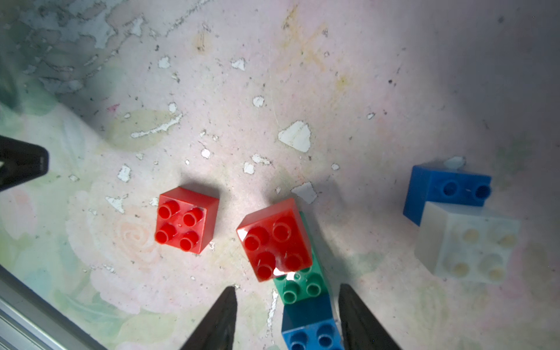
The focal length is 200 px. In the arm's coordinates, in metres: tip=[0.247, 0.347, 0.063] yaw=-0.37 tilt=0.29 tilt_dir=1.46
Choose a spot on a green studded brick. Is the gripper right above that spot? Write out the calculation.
Green studded brick: pixel (304, 285)
Going straight down, the gripper lands at: (284, 273)
Error right in the picture ≈ 0.011 m
Error up in the picture ≈ -0.018 m
Picture right, in the arm's axes = (cos(yaw), sin(yaw)) = (cos(-0.37), sin(-0.37)) = (0.932, -0.362)
Picture up, in the arm's axes = (-sin(yaw), cos(yaw)) = (0.362, 0.932)
Move = error right × picture right + error up × picture up = 0.011 × (0.932, -0.362) + (-0.018) × (0.362, 0.932) = (0.004, -0.021) m
Goal = tip + move = (0.247, 0.347) + (0.004, -0.021) = (0.251, 0.326) m
Distance to move = √(0.004² + (-0.021)²) = 0.021 m
Lined up (within 0.02 m)? 0.021 ≥ 0.02, so no
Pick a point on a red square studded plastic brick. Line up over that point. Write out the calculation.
Red square studded plastic brick: pixel (187, 210)
Going straight down, the gripper lands at: (284, 273)
Error right in the picture ≈ -0.065 m
Error up in the picture ≈ 0.025 m
Picture right, in the arm's axes = (cos(yaw), sin(yaw)) = (cos(-0.37), sin(-0.37)) = (0.932, -0.362)
Picture up, in the arm's axes = (-sin(yaw), cos(yaw)) = (0.362, 0.932)
Move = error right × picture right + error up × picture up = -0.065 × (0.932, -0.362) + 0.025 × (0.362, 0.932) = (-0.052, 0.047) m
Goal = tip + move = (0.247, 0.347) + (-0.052, 0.047) = (0.195, 0.394) m
Distance to move = √((-0.052)² + 0.047²) = 0.070 m
Already lined up (within 0.02 m)? 0.070 ≥ 0.02, so no
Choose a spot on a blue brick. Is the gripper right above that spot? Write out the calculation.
Blue brick: pixel (442, 185)
Going straight down, the gripper lands at: (284, 273)
Error right in the picture ≈ 0.083 m
Error up in the picture ≈ 0.046 m
Picture right, in the arm's axes = (cos(yaw), sin(yaw)) = (cos(-0.37), sin(-0.37)) = (0.932, -0.362)
Picture up, in the arm's axes = (-sin(yaw), cos(yaw)) = (0.362, 0.932)
Move = error right × picture right + error up × picture up = 0.083 × (0.932, -0.362) + 0.046 × (0.362, 0.932) = (0.094, 0.013) m
Goal = tip + move = (0.247, 0.347) + (0.094, 0.013) = (0.341, 0.360) m
Distance to move = √(0.094² + 0.013²) = 0.095 m
Lined up (within 0.02 m)? 0.095 ≥ 0.02, so no
